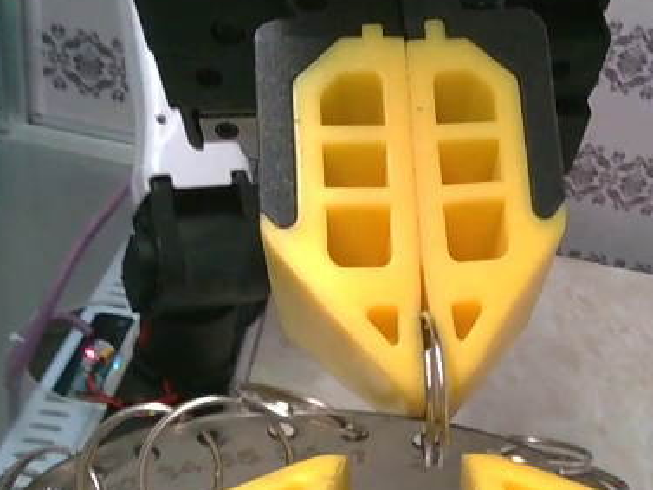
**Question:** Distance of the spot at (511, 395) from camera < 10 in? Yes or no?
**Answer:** no

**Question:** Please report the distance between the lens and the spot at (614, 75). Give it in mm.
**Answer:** Maybe 661 mm.

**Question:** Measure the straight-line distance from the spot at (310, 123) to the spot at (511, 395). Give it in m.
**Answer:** My estimate is 0.457 m.

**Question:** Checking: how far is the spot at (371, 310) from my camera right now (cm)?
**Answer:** Roughly 10.5 cm from the viewpoint.

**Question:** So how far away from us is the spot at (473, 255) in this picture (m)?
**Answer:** That's 0.117 m.

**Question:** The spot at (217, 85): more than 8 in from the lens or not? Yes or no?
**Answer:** no

